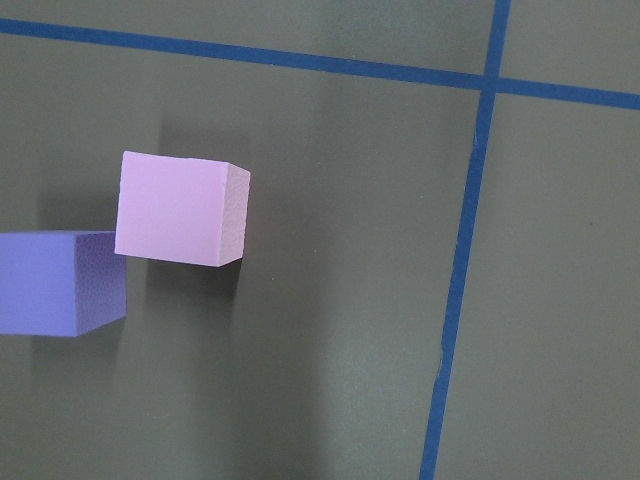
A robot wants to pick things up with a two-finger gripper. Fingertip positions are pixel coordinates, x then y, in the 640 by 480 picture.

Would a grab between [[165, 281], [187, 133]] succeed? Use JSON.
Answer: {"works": true}

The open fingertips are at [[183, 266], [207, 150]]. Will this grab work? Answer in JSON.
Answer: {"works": true}

